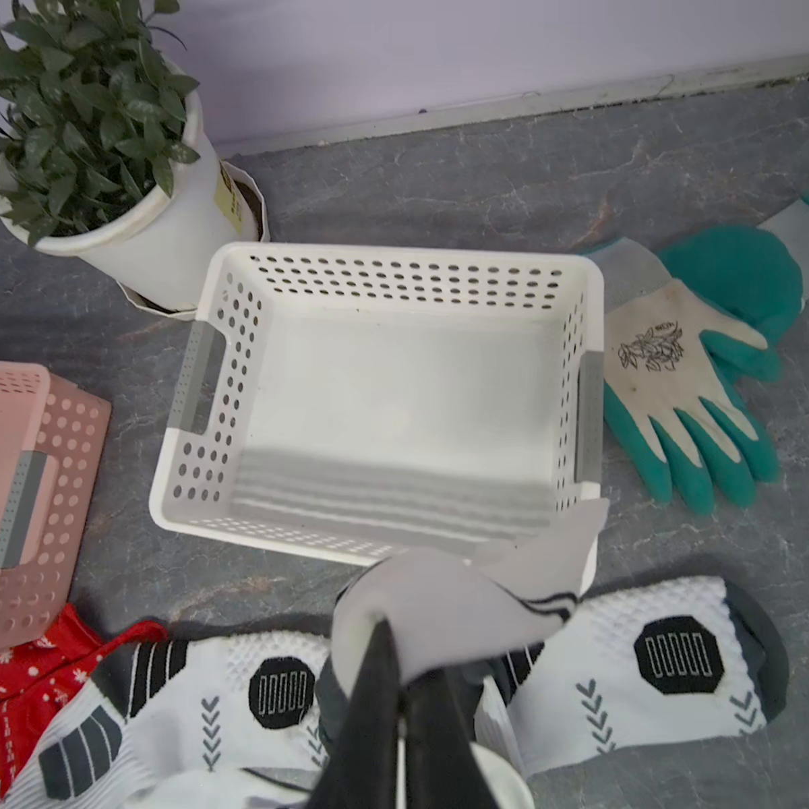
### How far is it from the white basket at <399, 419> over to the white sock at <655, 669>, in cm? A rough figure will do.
Looks like 24 cm.

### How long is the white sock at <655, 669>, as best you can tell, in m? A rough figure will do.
around 0.19 m

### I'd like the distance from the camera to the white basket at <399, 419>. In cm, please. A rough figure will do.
I'd estimate 38 cm.

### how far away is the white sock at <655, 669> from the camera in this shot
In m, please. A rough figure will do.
Approximately 0.31 m.

